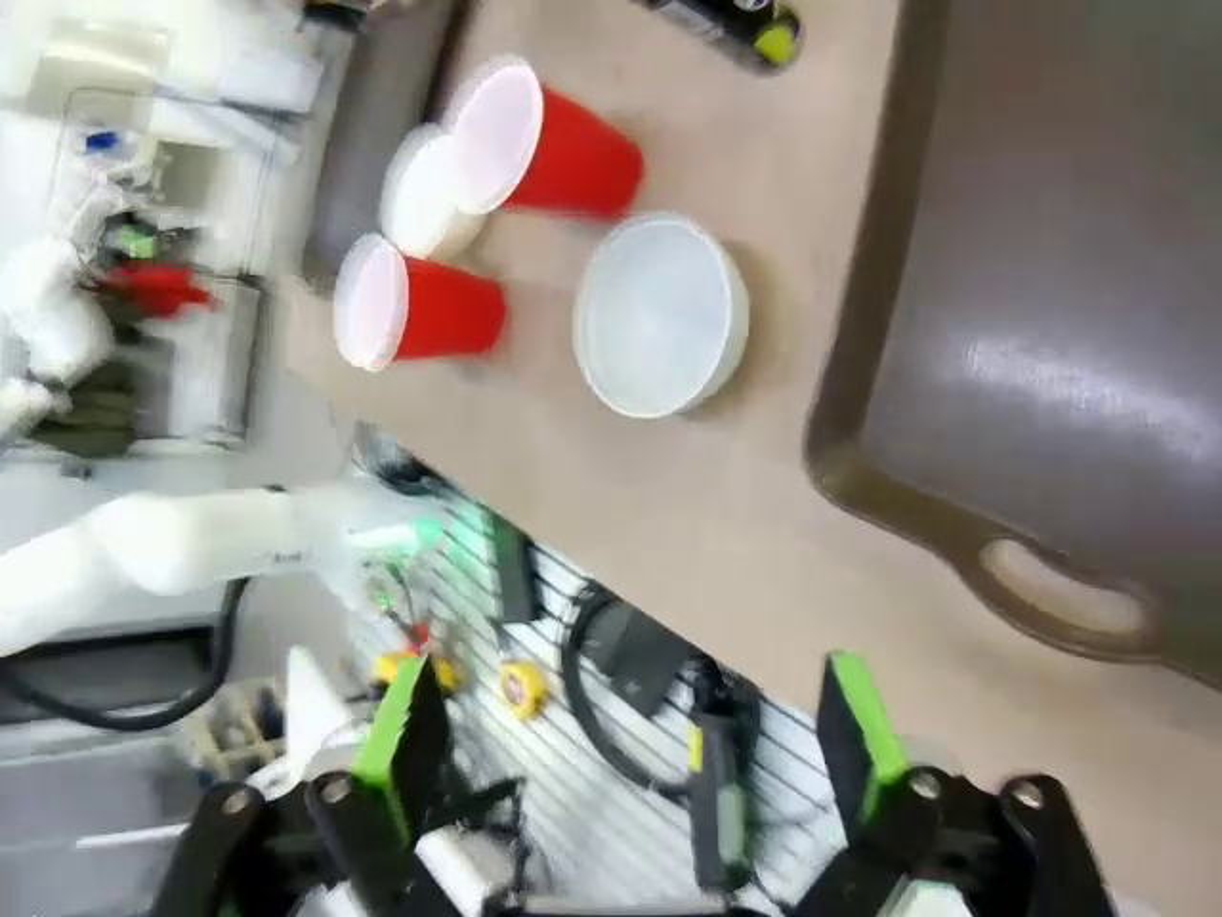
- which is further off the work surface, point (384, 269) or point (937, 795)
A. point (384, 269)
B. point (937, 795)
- B.
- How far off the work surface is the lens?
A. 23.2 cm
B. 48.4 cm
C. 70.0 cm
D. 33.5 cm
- D.
